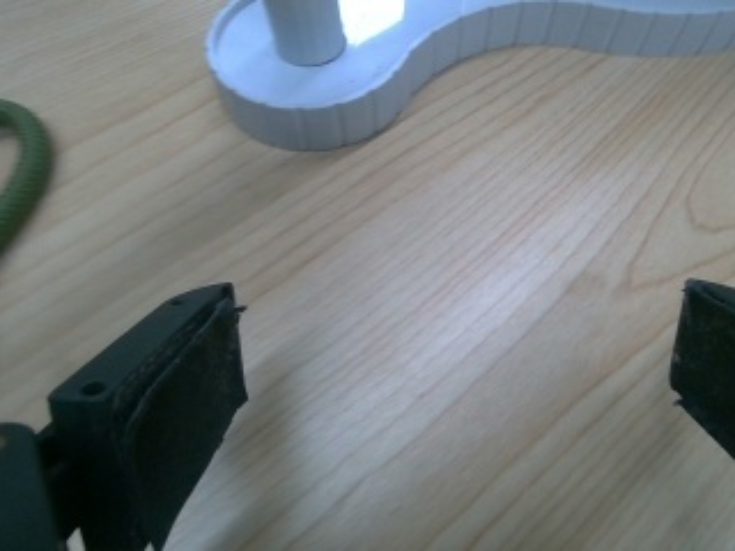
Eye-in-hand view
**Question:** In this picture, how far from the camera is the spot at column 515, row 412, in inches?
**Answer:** 4.1in.

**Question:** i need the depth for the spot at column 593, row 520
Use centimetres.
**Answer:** 9.5cm.

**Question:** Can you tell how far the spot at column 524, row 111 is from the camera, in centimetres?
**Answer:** 14.3cm.

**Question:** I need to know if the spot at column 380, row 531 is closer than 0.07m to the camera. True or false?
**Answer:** False.

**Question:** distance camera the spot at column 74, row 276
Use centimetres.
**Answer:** 12.6cm.

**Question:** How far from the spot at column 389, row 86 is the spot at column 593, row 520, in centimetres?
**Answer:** 11.3cm.

